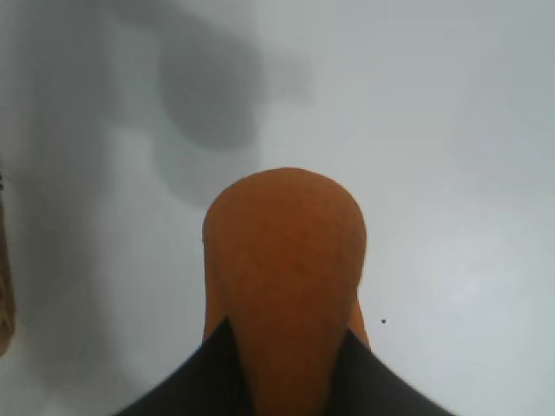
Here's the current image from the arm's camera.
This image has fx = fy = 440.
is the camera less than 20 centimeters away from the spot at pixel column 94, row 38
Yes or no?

no

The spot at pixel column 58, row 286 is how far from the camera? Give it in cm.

Close to 31.5 centimeters.

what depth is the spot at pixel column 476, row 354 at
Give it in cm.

It's about 29.0 centimeters away.

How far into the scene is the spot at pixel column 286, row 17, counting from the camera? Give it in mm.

Around 272 millimeters.

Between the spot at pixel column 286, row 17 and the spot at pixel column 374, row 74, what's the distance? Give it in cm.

About 6.4 centimeters.

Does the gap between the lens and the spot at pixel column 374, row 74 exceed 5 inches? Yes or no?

yes

